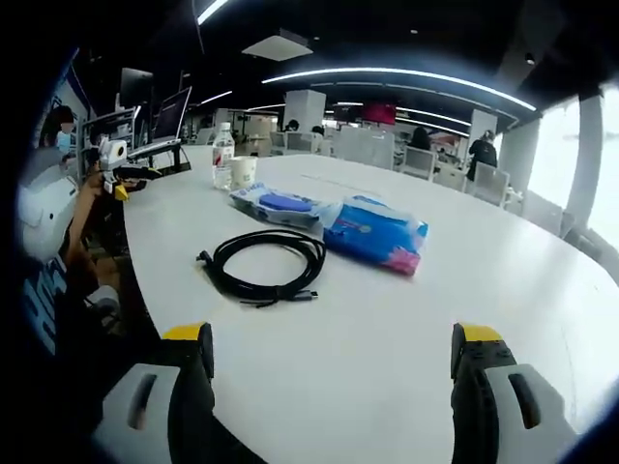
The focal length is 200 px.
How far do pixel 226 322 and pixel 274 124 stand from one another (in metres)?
5.569

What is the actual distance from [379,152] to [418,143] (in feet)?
4.271

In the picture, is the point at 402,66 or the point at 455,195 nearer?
the point at 455,195

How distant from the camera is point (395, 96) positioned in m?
4.029

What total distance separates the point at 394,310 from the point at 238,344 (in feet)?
0.502

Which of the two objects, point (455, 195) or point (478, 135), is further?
point (478, 135)

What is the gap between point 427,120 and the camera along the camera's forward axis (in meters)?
4.240

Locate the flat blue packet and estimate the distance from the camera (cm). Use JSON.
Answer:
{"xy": [276, 205], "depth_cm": 36.0}

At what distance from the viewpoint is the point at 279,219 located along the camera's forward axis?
33.6 centimetres

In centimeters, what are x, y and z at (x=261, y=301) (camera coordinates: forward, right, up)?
(18.8, -6.5, -6.4)

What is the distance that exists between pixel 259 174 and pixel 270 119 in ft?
16.382

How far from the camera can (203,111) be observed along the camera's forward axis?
3.926 metres

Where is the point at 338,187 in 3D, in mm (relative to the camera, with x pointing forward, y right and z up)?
(593, 31, 143)

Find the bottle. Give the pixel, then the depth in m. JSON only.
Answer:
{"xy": [223, 157], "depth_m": 0.448}

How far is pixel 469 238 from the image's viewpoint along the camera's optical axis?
38.4 cm

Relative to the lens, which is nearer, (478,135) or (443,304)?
(443,304)

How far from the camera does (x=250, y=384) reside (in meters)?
0.113

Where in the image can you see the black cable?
(266,262)

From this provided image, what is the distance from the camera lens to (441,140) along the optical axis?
433.7 cm

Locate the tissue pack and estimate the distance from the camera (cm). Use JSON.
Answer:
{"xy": [371, 232], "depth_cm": 27.1}

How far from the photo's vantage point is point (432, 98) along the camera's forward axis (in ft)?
12.049
